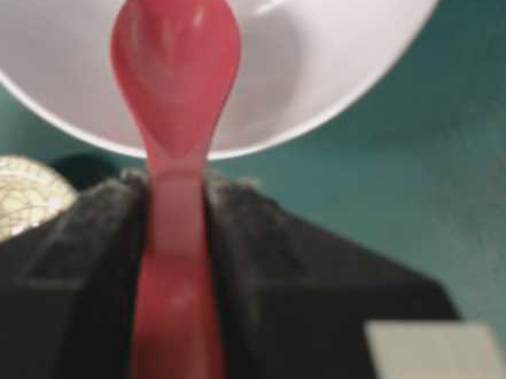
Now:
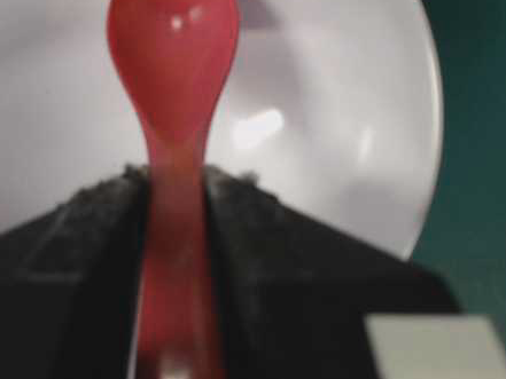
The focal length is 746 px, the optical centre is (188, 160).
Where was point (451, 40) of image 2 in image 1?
out of view
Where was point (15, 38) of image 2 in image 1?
out of view
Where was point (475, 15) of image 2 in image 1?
out of view
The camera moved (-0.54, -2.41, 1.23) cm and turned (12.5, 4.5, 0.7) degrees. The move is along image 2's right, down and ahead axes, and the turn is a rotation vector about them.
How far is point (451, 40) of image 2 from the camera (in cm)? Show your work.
Same point in image 1: out of view, so can't triangulate
Estimated depth ≈ 23.9 cm
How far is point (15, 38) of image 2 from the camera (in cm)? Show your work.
Same point in image 1: out of view, so can't triangulate
Estimated depth ≈ 23.1 cm
